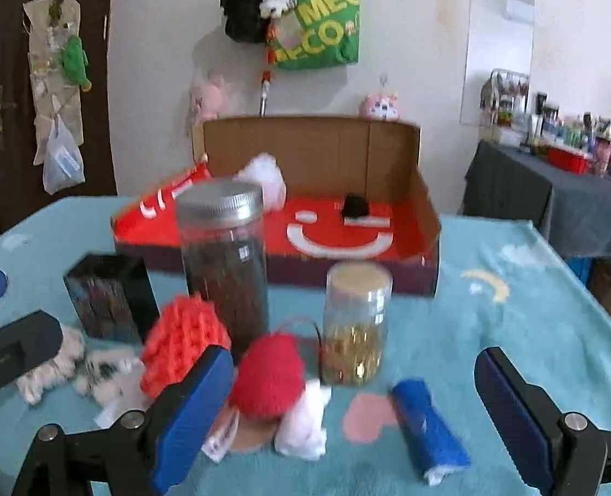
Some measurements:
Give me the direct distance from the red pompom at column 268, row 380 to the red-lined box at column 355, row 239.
My estimate is 27.4 centimeters.

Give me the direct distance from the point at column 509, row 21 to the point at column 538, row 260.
My estimate is 124.1 centimeters.

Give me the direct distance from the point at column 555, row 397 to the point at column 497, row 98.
My estimate is 134.3 centimeters.

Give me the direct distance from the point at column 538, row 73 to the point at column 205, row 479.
My estimate is 160.7 centimeters.

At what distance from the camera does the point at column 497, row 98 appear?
112.9 centimeters.

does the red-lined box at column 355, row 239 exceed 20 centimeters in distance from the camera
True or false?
true

